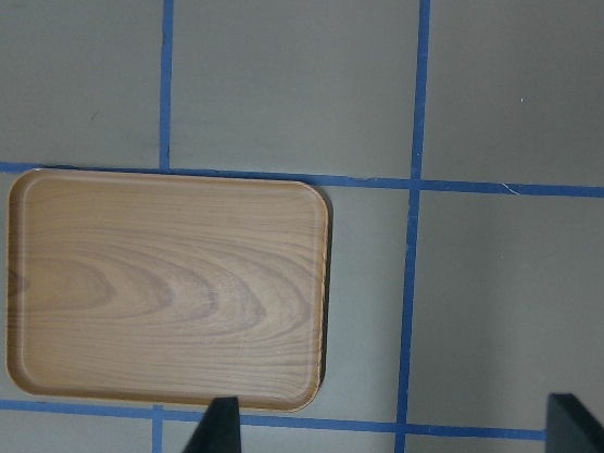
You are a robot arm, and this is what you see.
Must the jaws be moved left so they line up with the tray at (164, 287)? Yes.
Looking at this photo, what's the depth of the tray at (164, 287)? Depth: 0.498 m.
